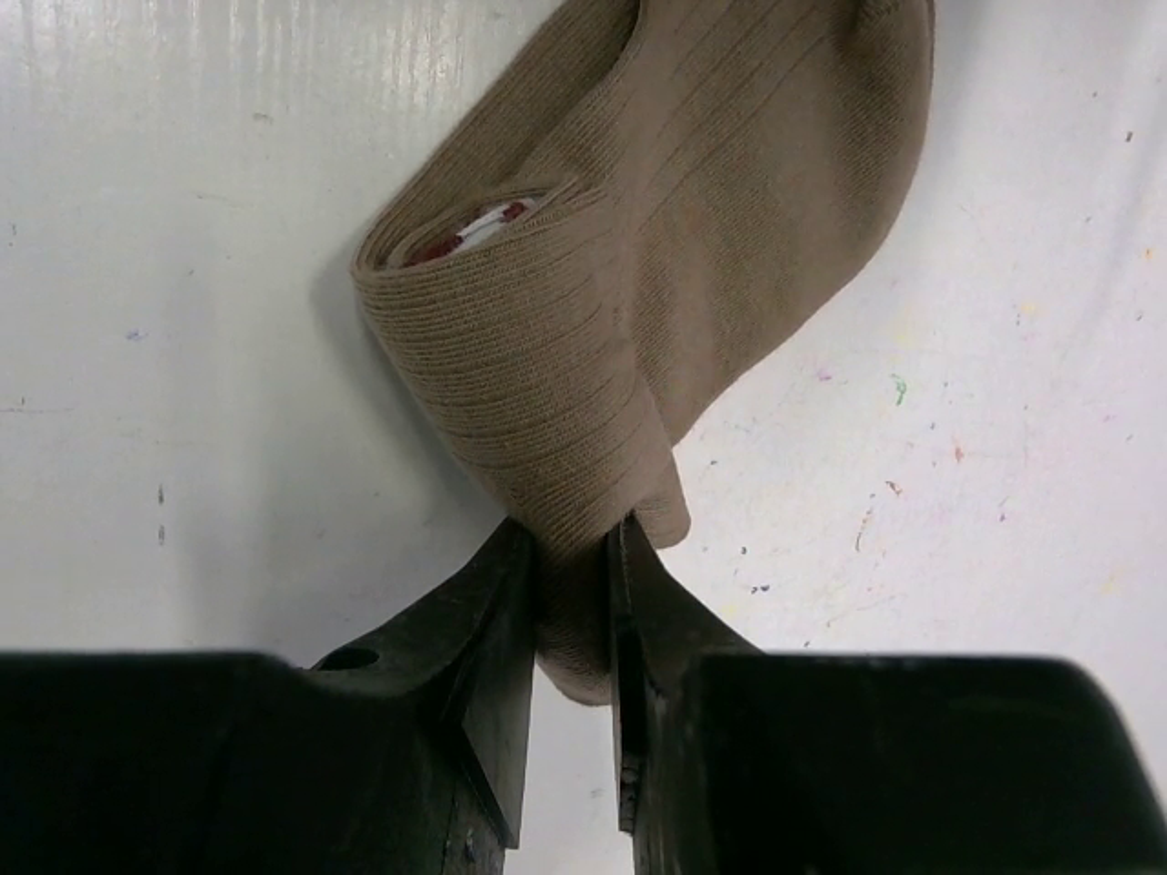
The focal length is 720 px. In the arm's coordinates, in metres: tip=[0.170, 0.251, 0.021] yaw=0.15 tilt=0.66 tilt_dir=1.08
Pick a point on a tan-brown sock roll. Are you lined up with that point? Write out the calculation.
Tan-brown sock roll: at (715, 154)
Spot straight below the gripper: (545, 492)
Gap right in the picture ≈ 0.036 m
Gap up in the picture ≈ 0.072 m
Picture right, in the arm's axes = (cos(yaw), sin(yaw)) = (cos(0.15), sin(0.15)) = (0.989, 0.149)
Picture up, in the arm's axes = (-sin(yaw), cos(yaw)) = (-0.149, 0.989)
Move = gap right × picture right + gap up × picture up = 0.036 × (0.989, 0.149) + 0.072 × (-0.149, 0.989) = (0.025, 0.077) m
Target = tip + move = (0.170, 0.251) + (0.025, 0.077) = (0.195, 0.328) m
Length of the move = √(0.025² + 0.077²) = 0.081 m
Lined up (within 0.02 m)? 0.081 ≥ 0.02, so no
